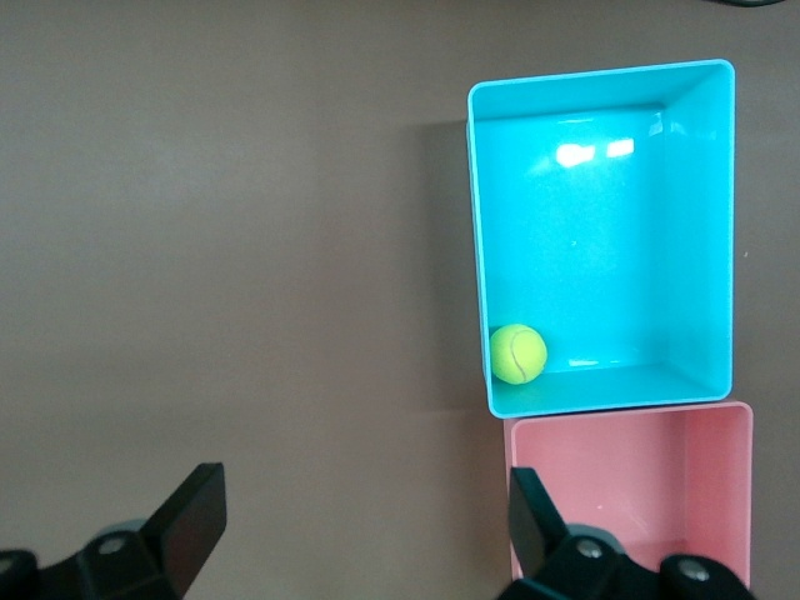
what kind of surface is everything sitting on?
it's all on a plain, smooth greyish-brown surface.
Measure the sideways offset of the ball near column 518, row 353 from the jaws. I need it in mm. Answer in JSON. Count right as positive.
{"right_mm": 136}
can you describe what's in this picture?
a yellow-green tennis ball sits in a blue plastic bin next to a pink one, with black gripper fingers showing at the bottom edge.
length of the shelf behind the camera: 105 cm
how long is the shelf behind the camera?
the shelf is 105 cm long.
